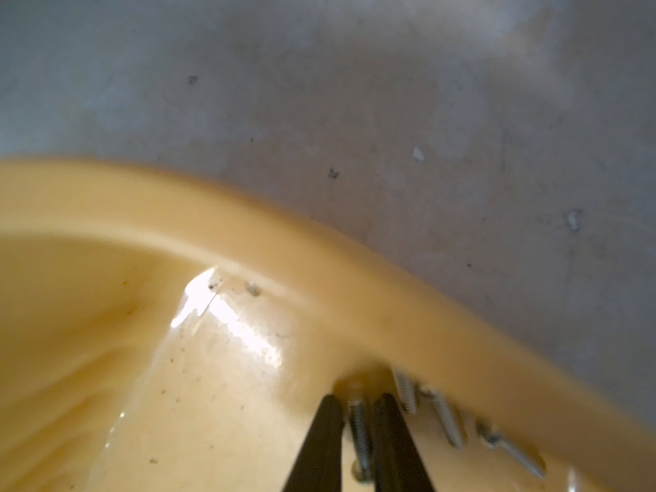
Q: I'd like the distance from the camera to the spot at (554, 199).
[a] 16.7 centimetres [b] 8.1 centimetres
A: [b]
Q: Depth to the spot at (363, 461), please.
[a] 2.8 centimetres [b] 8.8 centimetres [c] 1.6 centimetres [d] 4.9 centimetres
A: [b]
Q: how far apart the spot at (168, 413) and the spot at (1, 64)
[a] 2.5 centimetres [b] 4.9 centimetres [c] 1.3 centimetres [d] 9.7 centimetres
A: [d]
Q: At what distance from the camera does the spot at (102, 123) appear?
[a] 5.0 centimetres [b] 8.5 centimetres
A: [b]
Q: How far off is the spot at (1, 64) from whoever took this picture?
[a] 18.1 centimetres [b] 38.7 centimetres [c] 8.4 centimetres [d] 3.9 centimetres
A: [c]
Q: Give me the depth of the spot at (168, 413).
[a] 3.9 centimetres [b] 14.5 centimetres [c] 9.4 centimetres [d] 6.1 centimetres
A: [c]
